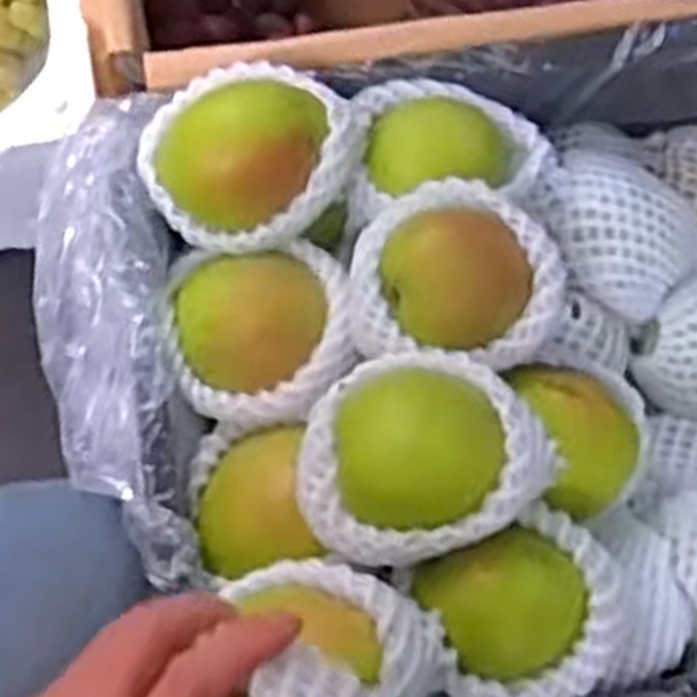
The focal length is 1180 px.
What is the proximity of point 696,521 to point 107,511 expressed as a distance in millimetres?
277

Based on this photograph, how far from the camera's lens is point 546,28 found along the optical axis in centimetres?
62.9

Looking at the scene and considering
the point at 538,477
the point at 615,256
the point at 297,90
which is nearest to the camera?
the point at 538,477

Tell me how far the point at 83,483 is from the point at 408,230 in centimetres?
19.4

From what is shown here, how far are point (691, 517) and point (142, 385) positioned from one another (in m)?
0.27

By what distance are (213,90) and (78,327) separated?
0.14 meters

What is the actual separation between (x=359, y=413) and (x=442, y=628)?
0.10m

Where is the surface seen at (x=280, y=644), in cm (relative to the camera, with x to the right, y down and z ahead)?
(-2.3, 9.8, 41.5)

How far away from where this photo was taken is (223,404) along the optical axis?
581mm

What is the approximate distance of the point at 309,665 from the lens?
0.42m

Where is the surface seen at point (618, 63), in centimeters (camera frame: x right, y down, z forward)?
(15.0, -15.9, 64.8)

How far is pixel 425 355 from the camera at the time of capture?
536mm

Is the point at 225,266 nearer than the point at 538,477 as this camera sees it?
No

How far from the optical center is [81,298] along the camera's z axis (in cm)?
58.1

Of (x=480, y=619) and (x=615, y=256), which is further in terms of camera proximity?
(x=615, y=256)

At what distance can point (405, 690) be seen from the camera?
0.50 meters

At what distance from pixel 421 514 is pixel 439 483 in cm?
1.5

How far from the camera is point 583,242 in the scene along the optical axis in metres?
0.64

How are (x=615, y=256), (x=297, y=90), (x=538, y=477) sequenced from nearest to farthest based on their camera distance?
(x=538, y=477) → (x=297, y=90) → (x=615, y=256)

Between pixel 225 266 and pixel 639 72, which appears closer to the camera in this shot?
pixel 225 266

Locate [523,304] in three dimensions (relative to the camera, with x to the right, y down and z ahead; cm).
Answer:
(8.2, -2.1, 55.8)

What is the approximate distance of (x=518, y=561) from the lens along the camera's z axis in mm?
532

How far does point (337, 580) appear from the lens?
51.5cm
